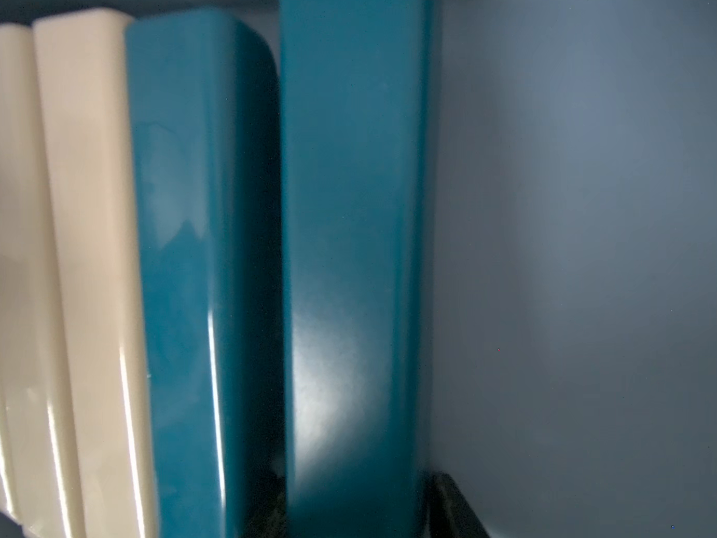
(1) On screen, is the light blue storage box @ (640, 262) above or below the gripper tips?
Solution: above
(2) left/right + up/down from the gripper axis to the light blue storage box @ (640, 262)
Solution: right by 6.0 cm, up by 6.0 cm
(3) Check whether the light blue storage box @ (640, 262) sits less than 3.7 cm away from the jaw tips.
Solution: no
